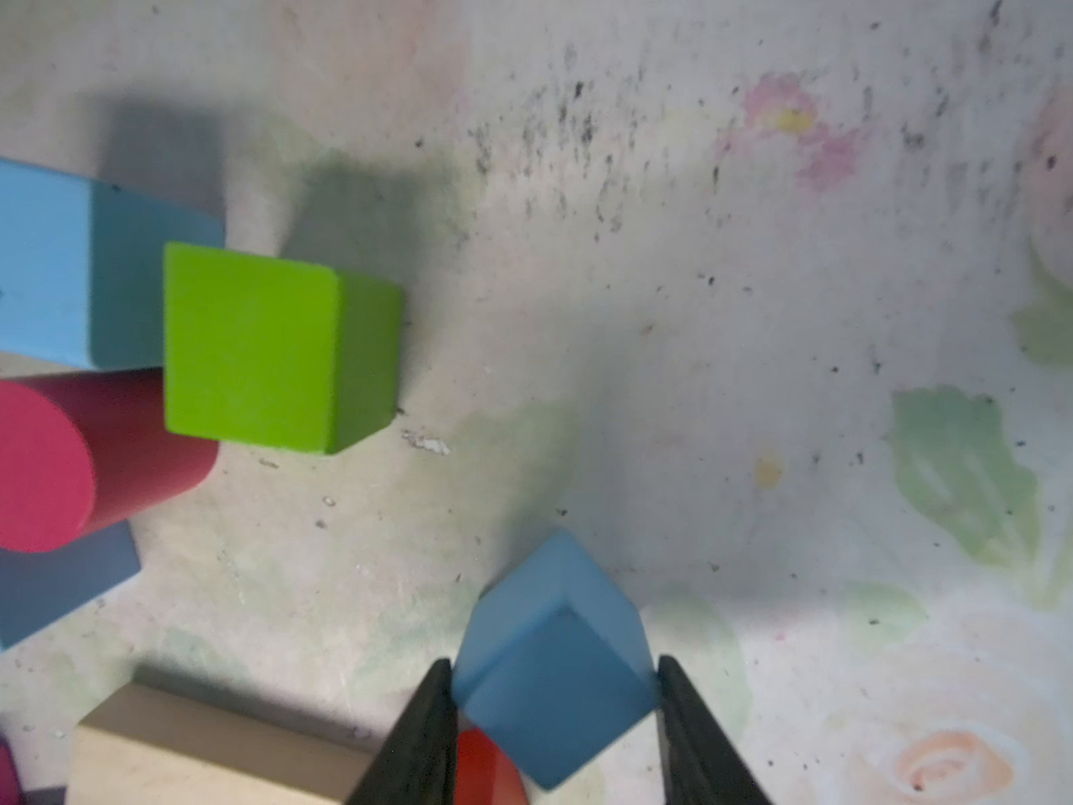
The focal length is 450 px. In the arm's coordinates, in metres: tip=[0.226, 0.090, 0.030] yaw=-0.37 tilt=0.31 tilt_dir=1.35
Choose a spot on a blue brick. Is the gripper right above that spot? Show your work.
Blue brick: at (35, 247)
Going straight down, the gripper lands at: (548, 675)
Offset right in the image ≈ -0.085 m
Offset up in the image ≈ 0.079 m
Image right, in the arm's axes = (cos(yaw), sin(yaw)) = (cos(-0.37), sin(-0.37)) = (0.932, -0.362)
Image up, in the arm's axes = (-sin(yaw), cos(yaw)) = (0.362, 0.932)
Move = offset right × image right + offset up × image up = -0.085 × (0.932, -0.362) + 0.079 × (0.362, 0.932) = (-0.051, 0.104) m
New position = tip + move = (0.226, 0.090) + (-0.051, 0.104) = (0.175, 0.194) m
Distance to move = √((-0.051)² + 0.104²) = 0.116 m
Lined up (within 0.02 m)? 0.116 ≥ 0.02, so no
